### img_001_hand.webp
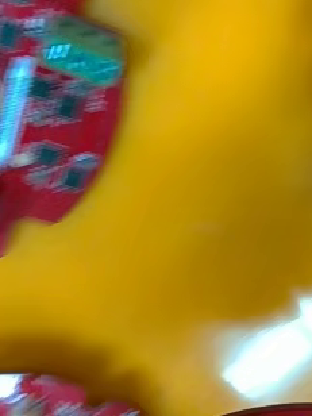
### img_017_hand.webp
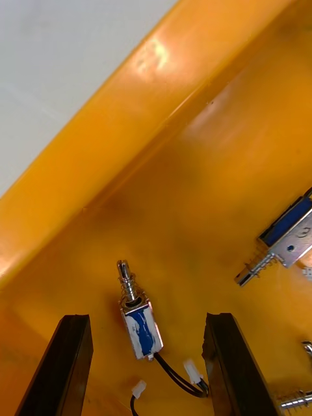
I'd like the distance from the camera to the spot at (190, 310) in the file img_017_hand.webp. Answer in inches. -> 5.5 inches
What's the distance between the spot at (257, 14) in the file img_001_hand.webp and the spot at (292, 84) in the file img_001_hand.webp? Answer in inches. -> 0.8 inches
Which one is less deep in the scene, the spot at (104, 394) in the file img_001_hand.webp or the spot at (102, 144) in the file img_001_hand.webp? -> the spot at (102, 144) in the file img_001_hand.webp
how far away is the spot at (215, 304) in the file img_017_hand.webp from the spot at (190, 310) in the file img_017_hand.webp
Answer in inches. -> 0.6 inches
